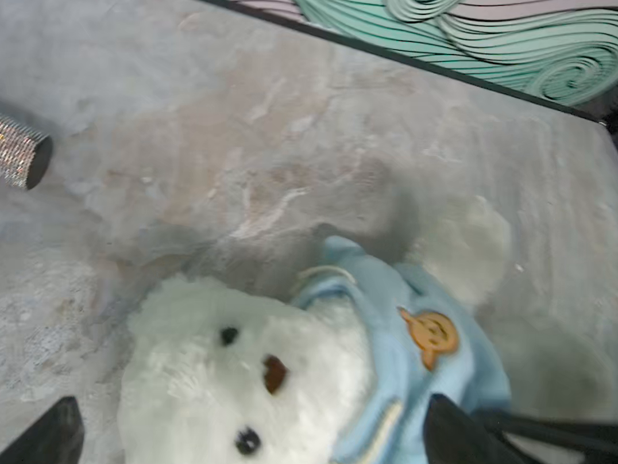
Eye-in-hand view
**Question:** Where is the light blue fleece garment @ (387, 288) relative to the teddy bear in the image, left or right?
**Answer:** right

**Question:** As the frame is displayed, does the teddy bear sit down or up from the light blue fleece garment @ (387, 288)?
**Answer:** down

